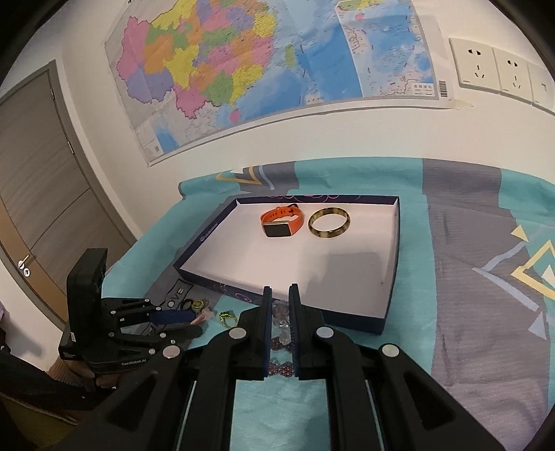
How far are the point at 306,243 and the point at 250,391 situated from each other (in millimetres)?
200

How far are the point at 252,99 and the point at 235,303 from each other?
388 mm

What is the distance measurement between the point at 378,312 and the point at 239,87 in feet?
1.51

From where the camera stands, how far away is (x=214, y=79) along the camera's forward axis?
0.36 m

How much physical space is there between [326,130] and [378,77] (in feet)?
0.47

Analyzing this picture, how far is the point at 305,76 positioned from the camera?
0.963ft

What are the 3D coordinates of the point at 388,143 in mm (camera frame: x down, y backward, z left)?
(-171, -312, -194)

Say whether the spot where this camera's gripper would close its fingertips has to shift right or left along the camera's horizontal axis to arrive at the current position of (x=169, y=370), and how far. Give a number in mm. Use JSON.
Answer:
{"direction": "left", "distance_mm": 38}

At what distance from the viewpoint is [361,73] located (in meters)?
0.25

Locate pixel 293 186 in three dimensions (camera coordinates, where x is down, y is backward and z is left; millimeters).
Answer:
(-115, -450, -32)

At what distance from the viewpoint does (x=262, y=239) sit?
327 mm

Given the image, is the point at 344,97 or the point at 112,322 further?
the point at 344,97

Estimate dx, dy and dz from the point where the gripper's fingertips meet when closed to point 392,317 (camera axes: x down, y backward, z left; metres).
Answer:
(0.038, -0.043, -0.107)

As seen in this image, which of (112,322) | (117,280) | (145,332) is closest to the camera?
(112,322)

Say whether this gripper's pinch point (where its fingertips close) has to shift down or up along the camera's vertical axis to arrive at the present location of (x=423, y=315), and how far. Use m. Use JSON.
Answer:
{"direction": "down", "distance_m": 0.036}

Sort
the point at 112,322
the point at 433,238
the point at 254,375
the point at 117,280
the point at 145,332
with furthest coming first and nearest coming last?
the point at 117,280
the point at 145,332
the point at 433,238
the point at 112,322
the point at 254,375

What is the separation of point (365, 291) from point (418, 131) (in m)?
0.29

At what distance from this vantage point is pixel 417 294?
17.8cm

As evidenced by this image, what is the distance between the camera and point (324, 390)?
144 millimetres

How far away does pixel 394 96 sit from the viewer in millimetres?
251

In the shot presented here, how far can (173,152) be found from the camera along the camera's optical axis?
23.03 inches

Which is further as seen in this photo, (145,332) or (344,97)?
(344,97)

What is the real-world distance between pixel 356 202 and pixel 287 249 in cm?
12.3

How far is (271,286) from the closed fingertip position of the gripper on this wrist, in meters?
0.13

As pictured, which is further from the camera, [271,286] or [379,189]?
[379,189]

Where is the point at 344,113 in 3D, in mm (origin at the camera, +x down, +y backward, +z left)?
(-223, -314, -117)

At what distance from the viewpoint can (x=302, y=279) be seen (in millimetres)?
246
